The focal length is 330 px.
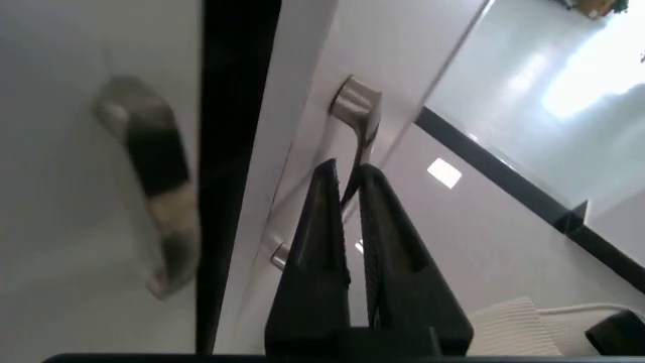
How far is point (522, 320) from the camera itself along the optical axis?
0.232m
